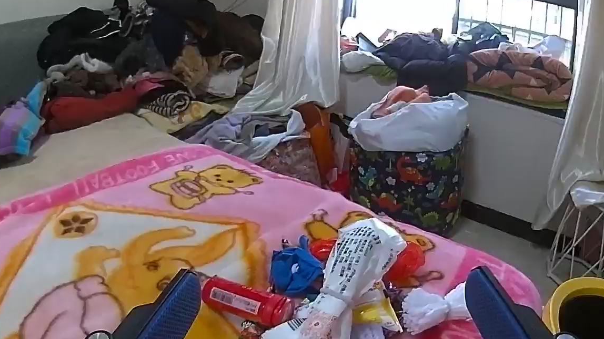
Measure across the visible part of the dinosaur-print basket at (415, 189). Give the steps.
True size ≈ 50.0 cm
Edges: (350, 181), (462, 184)
Apparent size = sqrt((462 - 350)^2 + (184 - 181)^2) = 112 px
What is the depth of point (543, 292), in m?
1.069
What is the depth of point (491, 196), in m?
1.504
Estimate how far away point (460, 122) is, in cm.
122.4
